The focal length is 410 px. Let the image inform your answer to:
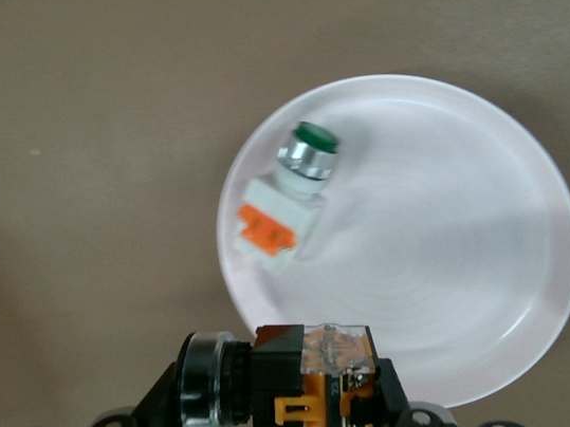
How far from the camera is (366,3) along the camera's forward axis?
0.199 m

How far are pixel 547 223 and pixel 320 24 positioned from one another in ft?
0.484

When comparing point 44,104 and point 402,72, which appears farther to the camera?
point 44,104

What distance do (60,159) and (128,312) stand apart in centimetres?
12.3

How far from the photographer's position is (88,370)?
0.357m

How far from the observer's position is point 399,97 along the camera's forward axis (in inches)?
7.75

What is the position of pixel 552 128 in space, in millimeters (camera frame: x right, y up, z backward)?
(123, 39, -182)

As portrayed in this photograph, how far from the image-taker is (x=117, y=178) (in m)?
0.286

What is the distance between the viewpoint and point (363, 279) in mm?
235

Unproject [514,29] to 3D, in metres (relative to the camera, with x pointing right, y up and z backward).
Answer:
(0.102, 0.082, -0.178)

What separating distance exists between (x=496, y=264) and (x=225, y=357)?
14.7 centimetres

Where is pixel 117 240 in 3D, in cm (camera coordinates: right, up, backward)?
(-12.1, -2.0, -30.3)

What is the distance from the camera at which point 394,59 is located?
20.1 centimetres

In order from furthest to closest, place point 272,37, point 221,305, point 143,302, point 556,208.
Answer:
1. point 143,302
2. point 221,305
3. point 272,37
4. point 556,208

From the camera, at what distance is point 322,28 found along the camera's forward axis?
210mm

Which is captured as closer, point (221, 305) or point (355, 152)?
point (355, 152)

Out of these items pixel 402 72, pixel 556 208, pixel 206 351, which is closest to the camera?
pixel 206 351

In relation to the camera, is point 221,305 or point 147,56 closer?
point 147,56

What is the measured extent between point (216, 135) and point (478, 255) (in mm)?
163

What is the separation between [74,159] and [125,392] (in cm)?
19.7

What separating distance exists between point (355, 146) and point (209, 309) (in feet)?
0.504

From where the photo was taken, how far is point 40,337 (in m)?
0.370

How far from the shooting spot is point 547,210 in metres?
0.183
